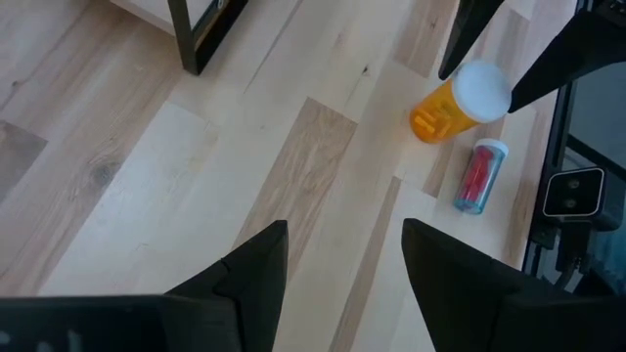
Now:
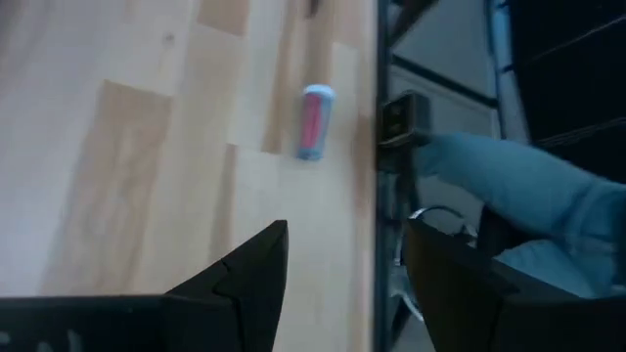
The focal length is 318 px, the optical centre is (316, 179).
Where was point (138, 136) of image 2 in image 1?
[323, 151]
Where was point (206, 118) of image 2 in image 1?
[381, 148]
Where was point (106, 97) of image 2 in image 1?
[307, 111]
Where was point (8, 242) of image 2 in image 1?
[214, 215]
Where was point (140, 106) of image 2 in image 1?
[331, 125]
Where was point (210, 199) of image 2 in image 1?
[368, 225]
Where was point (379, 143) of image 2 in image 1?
[540, 213]
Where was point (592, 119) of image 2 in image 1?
out of view
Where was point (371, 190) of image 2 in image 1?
[521, 261]
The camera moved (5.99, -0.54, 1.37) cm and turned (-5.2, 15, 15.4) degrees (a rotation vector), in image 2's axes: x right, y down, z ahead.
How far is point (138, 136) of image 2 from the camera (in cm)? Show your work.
Same point in image 1: (323, 151)
Lens distortion: small
With the camera's turn undone = (323, 151) rotated by (5.2, -15, -15.4) degrees = (227, 131)
Shift in x = 227 - 138 = 89 px
Pixels from centre = 227 - 316 = -89 px
Depth = (focal length × move right - pixels from centre × move ahead) / shift = (318 × 5.99 - (-89) × 1.37) / 89 = (1904.82 - (-121.93)) / 89 = 2026.75 / 89 = 22.8 cm
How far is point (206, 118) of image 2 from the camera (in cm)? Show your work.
Same point in image 1: (381, 148)
Lens distortion: small
With the camera's turn undone = (381, 148) rotated by (5.2, -15, -15.4) degrees = (284, 114)
Shift in x = 284 - 206 = 78 px
Pixels from centre = 284 - 316 = -32 px
Depth = (focal length × move right - pixels from centre × move ahead) / shift = (318 × 5.99 - (-32) × 1.37) / 78 = (1904.82 - (-43.84)) / 78 = 1948.66 / 78 = 25.0 cm
